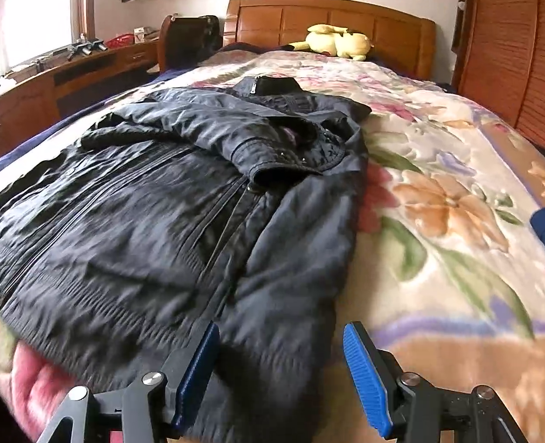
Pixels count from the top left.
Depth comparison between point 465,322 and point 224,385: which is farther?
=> Point 465,322.
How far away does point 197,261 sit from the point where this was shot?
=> 0.168 meters.
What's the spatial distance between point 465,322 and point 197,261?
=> 0.193 meters.
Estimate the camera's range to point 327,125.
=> 0.357 meters.
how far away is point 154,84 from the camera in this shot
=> 0.919 meters.
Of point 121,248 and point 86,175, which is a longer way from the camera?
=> Point 86,175.
